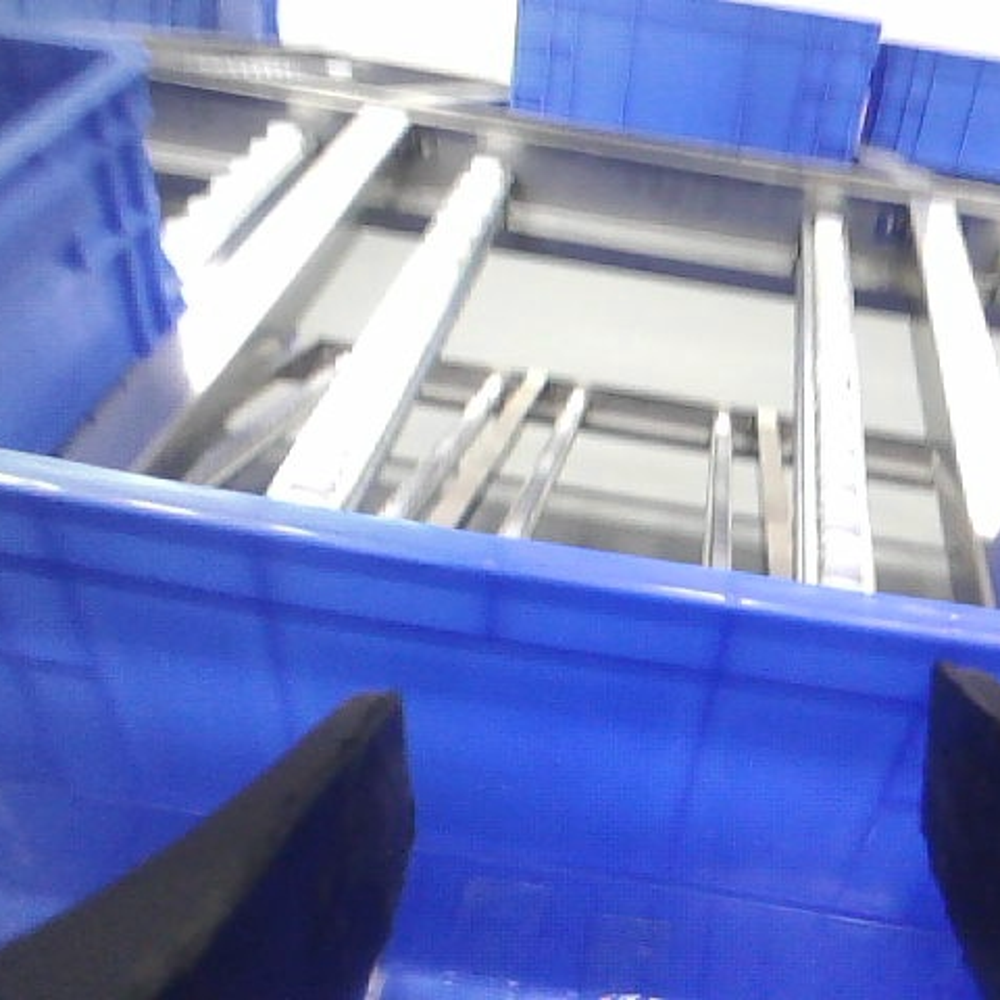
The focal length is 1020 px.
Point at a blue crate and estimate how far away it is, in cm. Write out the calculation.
Location: (715, 71)
Edges: (518, 43), (864, 93)
Size in the image = √((864 - 518)² + (93 - 43)²) = 350 px
Real size ≈ 41.1 cm
Distance = focal length × real size / size in the image = 1020 × 41.1 / 350 = 119.8 cm
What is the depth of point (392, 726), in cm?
10.9
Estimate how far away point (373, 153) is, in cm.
84.5
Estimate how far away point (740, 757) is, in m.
0.337
